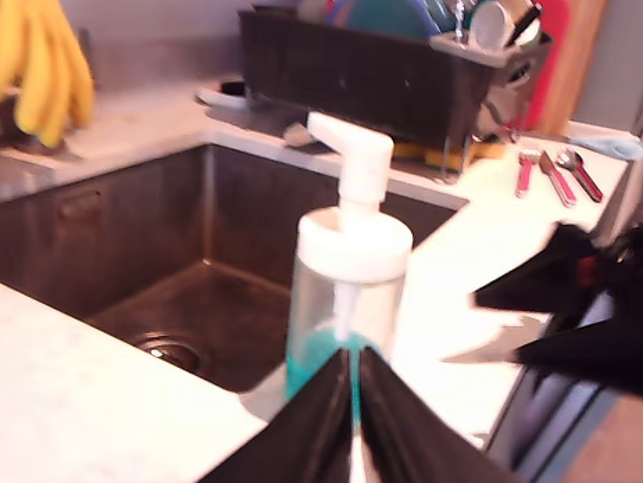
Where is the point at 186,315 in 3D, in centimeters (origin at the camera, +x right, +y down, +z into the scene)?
(-17.8, 9.9, 83.8)

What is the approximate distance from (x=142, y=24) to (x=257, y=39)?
0.188 metres

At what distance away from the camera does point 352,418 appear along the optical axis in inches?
4.57

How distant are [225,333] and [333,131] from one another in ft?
1.784

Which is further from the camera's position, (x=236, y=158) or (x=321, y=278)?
(x=236, y=158)

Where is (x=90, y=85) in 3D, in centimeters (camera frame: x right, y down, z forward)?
(-21.9, -14.9, 60.6)

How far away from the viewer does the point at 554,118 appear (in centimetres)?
104.5

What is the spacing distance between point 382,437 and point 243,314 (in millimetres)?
769

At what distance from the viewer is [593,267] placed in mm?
394

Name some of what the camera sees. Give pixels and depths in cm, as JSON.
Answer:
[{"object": "dispenser", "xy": [346, 306], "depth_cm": 31.6}, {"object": "dish rack", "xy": [367, 71], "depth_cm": 75.0}, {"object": "steel sink", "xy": [200, 250], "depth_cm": 95.7}]

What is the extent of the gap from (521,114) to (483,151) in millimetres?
123

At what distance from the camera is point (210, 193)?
927mm

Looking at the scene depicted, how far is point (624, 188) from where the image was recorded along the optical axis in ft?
2.958

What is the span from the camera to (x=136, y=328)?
80.0 cm

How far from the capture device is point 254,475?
0.084 metres

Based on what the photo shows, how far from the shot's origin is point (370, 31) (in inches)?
28.82

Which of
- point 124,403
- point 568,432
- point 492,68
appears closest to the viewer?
point 124,403

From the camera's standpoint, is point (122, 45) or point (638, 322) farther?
point (122, 45)
